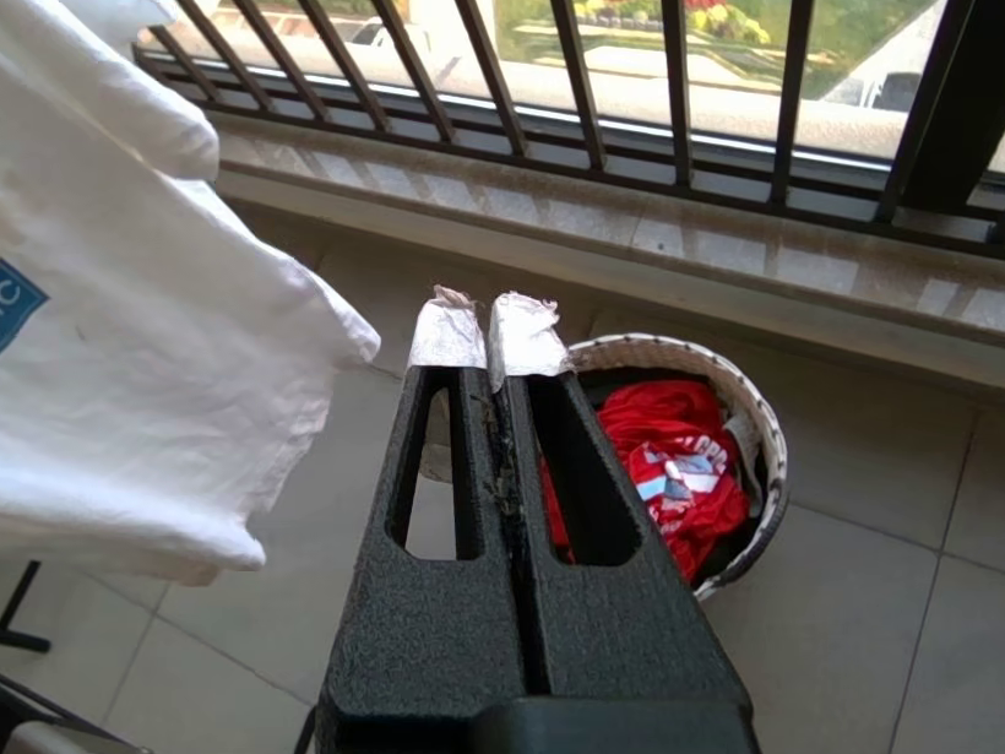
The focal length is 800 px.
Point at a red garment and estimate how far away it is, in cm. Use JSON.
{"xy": [659, 417], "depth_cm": 101.0}
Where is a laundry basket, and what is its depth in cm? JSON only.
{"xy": [621, 350], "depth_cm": 107.1}
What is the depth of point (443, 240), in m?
1.435
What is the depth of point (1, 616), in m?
1.552
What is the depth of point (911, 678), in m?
1.056
